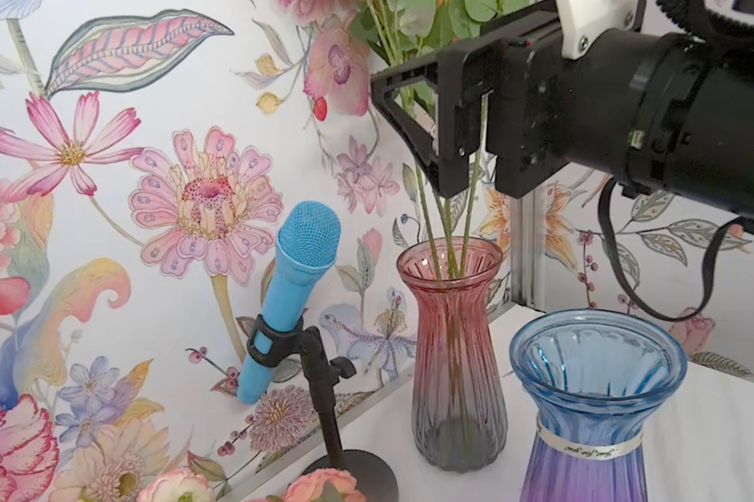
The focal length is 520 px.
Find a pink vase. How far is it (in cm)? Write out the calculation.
Location: (453, 350)
Opposite edges: (449, 238), (455, 471)
Apparent size = √((455 − 449)² + (471 − 238)²) = 233 px
True size ≈ 22.4 cm
Depth = focal length × true size / apparent size = 520 × 22.4 / 233 = 50.0 cm
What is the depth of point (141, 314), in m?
0.478
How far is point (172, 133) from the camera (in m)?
0.454
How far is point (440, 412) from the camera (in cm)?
52.5
